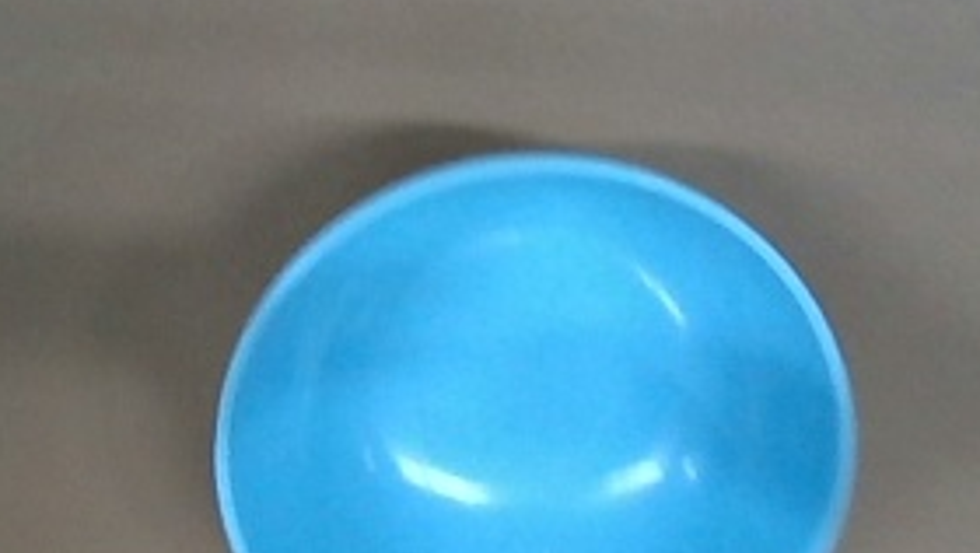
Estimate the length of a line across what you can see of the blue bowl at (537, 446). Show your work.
Actual size ≈ 13.5 cm
Edge pixels: (218, 448), (855, 448)
Size in pixels = 855 − 218 = 637 px
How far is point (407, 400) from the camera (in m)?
0.332
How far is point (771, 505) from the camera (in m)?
0.310
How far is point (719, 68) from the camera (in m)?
0.323
